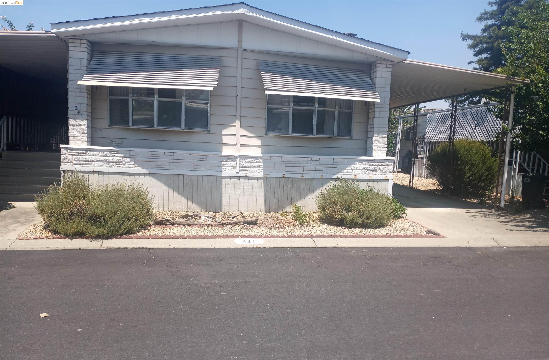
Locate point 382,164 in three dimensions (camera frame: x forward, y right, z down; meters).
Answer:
(10.65, 2.81, -0.41)

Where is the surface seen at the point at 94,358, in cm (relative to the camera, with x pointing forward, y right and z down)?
(359, -157, 156)

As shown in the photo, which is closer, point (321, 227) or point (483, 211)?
point (321, 227)

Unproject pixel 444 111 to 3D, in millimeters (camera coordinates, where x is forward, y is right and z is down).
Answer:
(21109, 8737, -3506)

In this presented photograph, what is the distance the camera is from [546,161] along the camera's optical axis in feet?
47.5

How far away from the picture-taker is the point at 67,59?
1123 cm

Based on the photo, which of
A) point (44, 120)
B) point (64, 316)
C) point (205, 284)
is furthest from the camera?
point (44, 120)

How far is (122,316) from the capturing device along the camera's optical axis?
14.5 ft

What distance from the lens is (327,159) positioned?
405 inches

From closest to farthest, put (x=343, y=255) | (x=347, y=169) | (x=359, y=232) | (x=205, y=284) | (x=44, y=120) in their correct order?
(x=205, y=284), (x=343, y=255), (x=359, y=232), (x=347, y=169), (x=44, y=120)

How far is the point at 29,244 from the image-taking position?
7.11 meters

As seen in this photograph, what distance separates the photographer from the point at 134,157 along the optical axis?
963cm

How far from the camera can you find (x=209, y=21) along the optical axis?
31.7 feet

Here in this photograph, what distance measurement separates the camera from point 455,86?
12484 millimetres

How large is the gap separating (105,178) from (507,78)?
10.5 metres

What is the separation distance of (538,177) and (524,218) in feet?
7.34

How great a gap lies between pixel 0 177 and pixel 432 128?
19487mm

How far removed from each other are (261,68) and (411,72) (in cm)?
424

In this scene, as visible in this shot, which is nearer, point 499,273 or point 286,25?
point 499,273

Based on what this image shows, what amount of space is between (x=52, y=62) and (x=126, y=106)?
3.51 metres

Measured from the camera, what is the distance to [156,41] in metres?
9.66

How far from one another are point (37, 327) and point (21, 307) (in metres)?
0.63

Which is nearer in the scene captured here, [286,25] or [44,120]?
[286,25]
